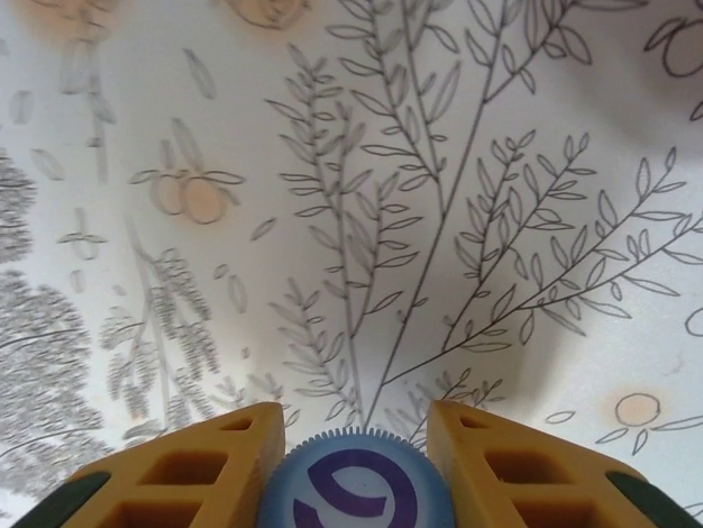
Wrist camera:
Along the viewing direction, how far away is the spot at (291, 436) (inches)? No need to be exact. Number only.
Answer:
5
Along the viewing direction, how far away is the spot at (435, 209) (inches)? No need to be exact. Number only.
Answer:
3
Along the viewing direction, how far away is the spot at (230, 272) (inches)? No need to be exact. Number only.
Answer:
4
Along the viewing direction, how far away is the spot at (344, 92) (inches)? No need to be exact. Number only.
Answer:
3
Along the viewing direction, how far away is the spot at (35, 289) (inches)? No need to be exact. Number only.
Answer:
5
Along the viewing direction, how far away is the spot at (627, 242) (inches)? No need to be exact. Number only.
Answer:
3
